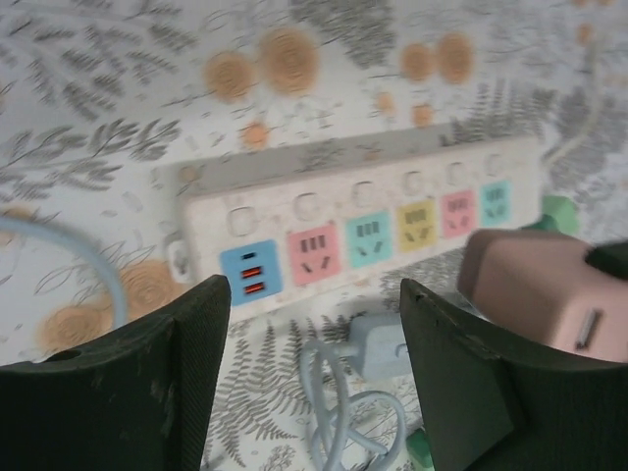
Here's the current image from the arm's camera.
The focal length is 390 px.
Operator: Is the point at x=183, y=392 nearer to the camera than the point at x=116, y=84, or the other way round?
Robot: The point at x=183, y=392.
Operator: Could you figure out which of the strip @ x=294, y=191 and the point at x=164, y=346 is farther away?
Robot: The strip @ x=294, y=191.
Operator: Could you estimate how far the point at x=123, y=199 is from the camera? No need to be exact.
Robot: 218 millimetres.
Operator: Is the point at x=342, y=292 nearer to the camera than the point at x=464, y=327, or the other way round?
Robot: The point at x=464, y=327.
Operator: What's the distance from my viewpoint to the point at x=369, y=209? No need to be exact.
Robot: 258 millimetres.
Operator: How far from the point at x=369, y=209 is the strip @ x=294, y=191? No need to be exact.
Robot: 56 millimetres.
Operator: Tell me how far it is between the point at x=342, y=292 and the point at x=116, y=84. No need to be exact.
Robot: 203 millimetres.
